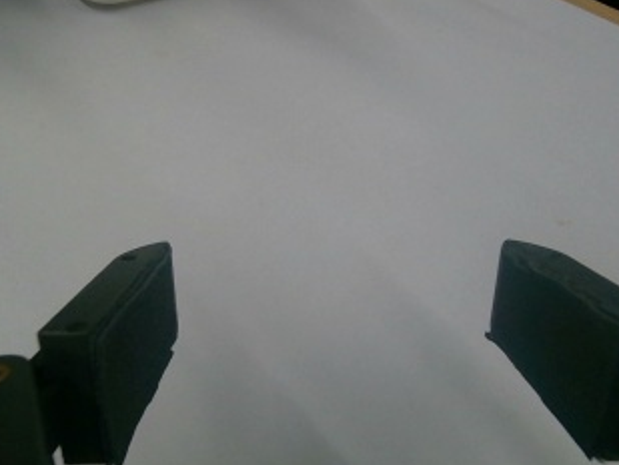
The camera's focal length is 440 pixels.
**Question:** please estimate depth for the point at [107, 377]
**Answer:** 65mm

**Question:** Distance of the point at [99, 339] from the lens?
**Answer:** 64mm

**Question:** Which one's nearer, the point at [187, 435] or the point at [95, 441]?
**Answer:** the point at [95, 441]

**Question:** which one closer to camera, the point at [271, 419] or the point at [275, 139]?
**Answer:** the point at [271, 419]

